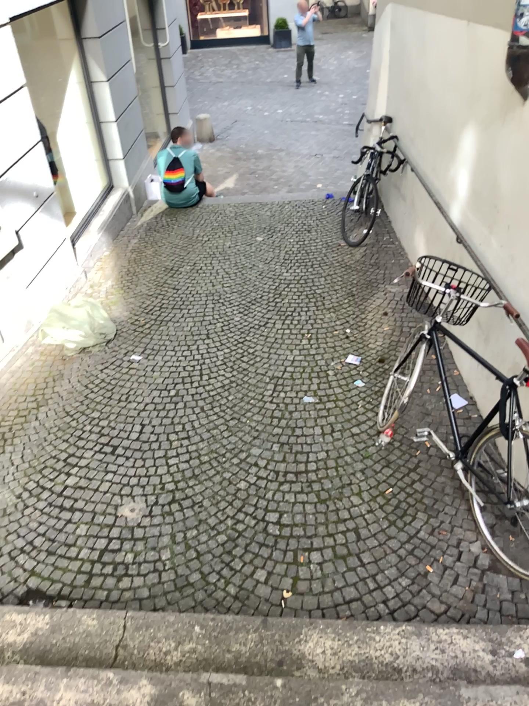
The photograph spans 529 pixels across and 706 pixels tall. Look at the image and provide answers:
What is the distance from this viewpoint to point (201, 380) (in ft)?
13.1

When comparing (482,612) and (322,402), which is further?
(322,402)

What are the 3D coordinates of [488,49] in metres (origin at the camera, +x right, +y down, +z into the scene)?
(1.19, -1.57, 3.12)

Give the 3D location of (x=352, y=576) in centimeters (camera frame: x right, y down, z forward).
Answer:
(41, 105, 266)

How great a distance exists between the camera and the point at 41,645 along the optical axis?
225 cm

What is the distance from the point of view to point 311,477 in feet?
10.5

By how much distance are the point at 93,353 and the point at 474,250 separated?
270 centimetres

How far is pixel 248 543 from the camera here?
9.38 ft

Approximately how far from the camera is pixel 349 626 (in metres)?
2.36

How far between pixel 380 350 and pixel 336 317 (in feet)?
1.86

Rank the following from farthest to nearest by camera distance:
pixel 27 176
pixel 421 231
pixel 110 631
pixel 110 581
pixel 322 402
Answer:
pixel 421 231 → pixel 27 176 → pixel 322 402 → pixel 110 581 → pixel 110 631

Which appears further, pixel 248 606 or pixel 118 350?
pixel 118 350

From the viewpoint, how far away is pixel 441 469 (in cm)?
316

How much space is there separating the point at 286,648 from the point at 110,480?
1.46 m

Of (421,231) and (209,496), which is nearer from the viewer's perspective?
(209,496)

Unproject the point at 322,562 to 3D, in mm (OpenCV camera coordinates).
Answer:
(276, 1015, 2742)

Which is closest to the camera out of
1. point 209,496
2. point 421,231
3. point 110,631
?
point 110,631

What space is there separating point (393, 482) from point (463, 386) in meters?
0.85

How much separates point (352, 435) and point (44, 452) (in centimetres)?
182

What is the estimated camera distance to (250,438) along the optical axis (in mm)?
3504

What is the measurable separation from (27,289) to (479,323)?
3.15 metres

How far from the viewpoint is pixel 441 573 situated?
265 cm

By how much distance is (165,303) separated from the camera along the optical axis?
16.1 ft
